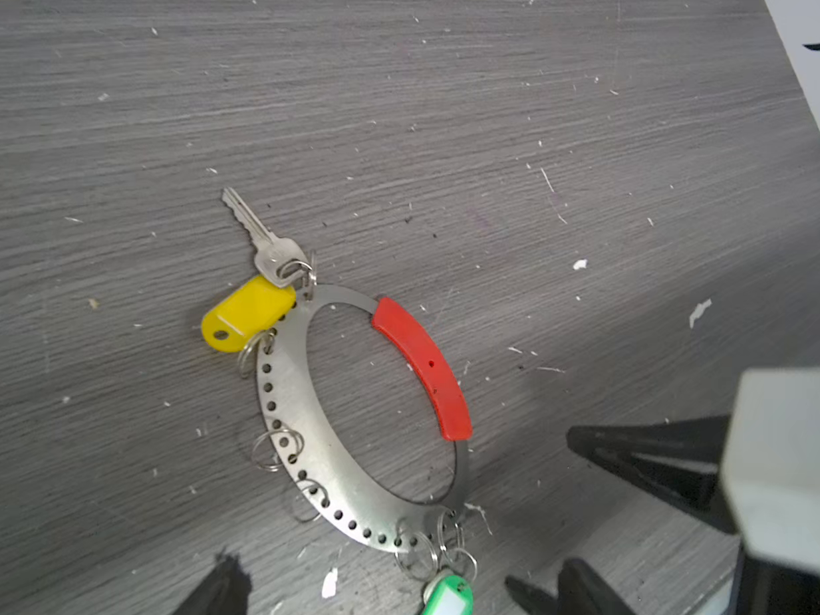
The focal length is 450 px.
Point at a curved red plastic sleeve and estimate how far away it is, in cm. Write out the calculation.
Pixel: (423, 366)
Edges: (381, 298), (469, 438)
Apparent span = sqrt((469 - 381)^2 + (438 - 298)^2) = 165 px
Actual span: about 8.2 cm
Depth = focal length * actual span / apparent span = 450 * 8.2 / 165 = 22.4 cm
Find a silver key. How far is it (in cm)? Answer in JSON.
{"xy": [257, 235], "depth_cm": 21.4}
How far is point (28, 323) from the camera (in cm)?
17.6
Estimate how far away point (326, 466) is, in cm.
20.7
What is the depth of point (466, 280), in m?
0.258
